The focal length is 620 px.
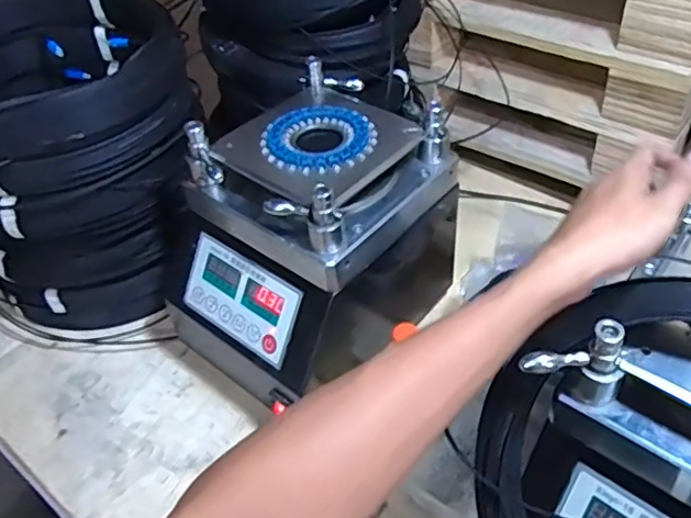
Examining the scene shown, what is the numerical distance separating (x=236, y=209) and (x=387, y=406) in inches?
15.29

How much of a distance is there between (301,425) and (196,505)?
2.45 inches

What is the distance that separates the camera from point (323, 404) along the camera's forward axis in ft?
1.13

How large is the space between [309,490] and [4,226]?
0.53 metres

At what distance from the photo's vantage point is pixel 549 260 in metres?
0.37

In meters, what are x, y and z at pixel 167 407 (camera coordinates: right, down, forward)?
(-0.205, 0.172, 0.757)

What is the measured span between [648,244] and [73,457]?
647 mm

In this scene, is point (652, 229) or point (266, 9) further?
point (266, 9)

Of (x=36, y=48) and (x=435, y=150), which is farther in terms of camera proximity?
(x=36, y=48)

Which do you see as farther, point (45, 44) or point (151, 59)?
point (45, 44)

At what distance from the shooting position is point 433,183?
0.66 m

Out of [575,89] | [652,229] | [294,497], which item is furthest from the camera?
[575,89]

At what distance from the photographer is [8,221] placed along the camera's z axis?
27.18 inches

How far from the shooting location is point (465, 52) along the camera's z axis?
1.10 m

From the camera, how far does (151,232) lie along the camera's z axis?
776 mm

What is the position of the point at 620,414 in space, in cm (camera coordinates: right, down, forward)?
(19.5, 10.9, 42.9)

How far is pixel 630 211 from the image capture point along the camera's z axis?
0.38 metres

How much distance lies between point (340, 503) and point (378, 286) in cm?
46.1

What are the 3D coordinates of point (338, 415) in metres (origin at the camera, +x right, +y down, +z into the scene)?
(-0.002, 0.083, 0.340)

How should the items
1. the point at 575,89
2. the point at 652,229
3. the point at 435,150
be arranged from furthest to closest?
the point at 575,89, the point at 435,150, the point at 652,229

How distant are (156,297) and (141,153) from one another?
0.21m

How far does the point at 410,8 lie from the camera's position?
93.5cm

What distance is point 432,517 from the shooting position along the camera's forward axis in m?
0.62
